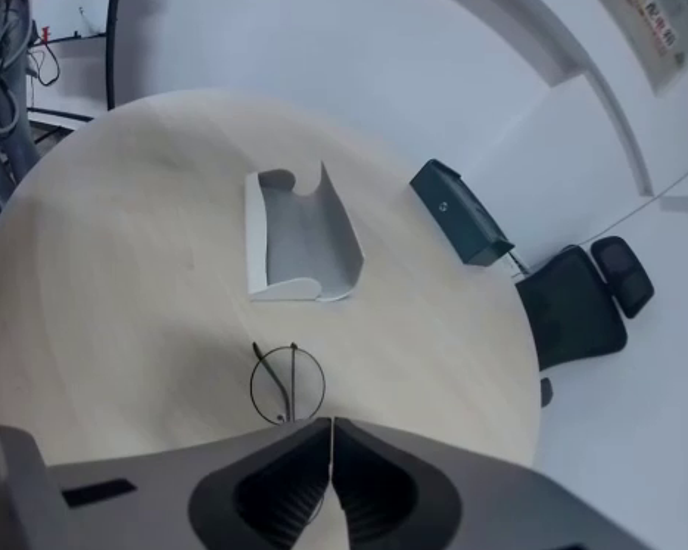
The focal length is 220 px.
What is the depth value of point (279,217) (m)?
around 0.253 metres
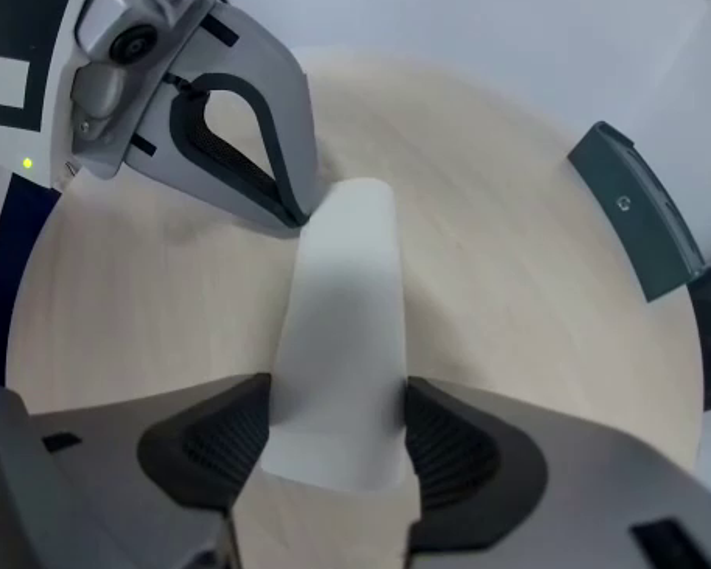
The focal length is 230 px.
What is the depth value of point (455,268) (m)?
around 0.165 metres
